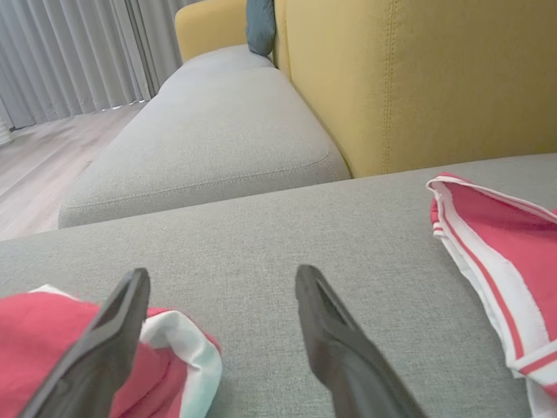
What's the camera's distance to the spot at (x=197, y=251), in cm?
around 34.8 centimeters
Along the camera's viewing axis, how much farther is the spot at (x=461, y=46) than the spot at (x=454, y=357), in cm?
around 30.0 centimeters
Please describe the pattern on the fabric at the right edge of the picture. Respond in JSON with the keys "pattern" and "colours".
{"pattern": "striped", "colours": ["red", "white"]}
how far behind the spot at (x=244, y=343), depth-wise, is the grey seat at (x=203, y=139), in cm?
around 50.7 centimeters
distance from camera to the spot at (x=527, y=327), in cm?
around 20.6 centimeters
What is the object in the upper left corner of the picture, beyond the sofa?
It is a set of vertical blinds or curtains.
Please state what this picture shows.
The picture shows two dark gripper fingers above a grey sofa seat with red and white cloths on it, with a yellow backrest, a blue-grey cushion, and grey curtains or blinds in the background.
